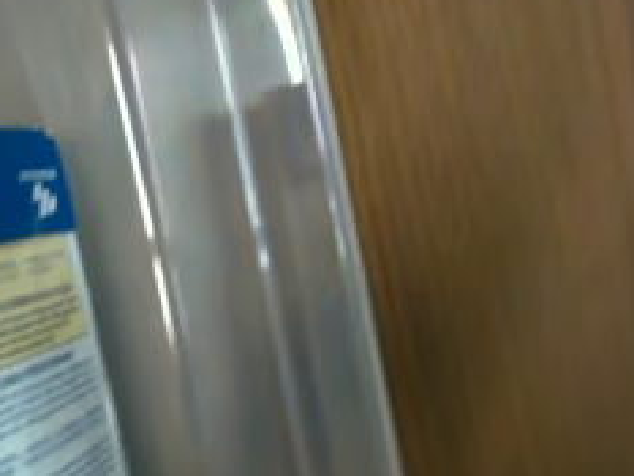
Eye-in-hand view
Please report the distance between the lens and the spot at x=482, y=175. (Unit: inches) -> It's about 13.0 in away.
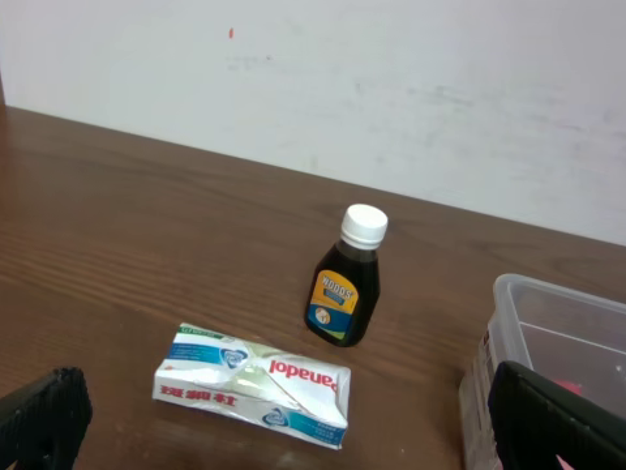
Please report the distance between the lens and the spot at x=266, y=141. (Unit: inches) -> It's about 24.0 in away.
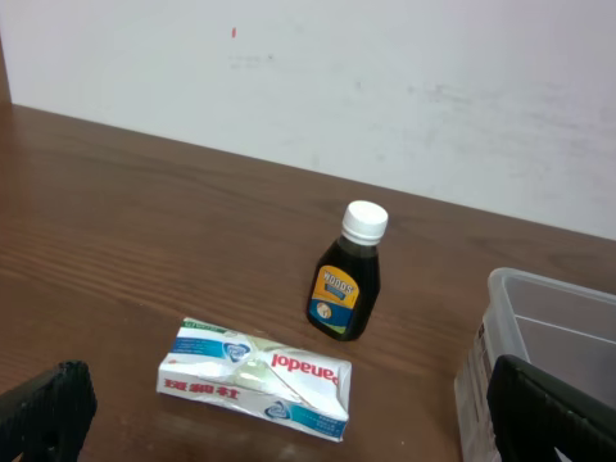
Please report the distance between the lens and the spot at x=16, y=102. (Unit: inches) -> It's about 25.2 in away.
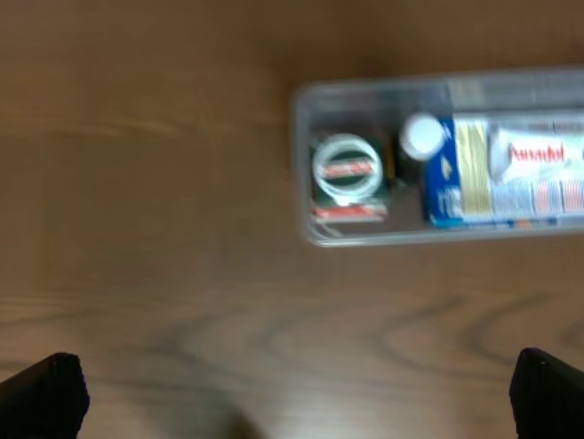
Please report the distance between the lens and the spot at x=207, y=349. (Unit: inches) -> It's about 17.7 in away.
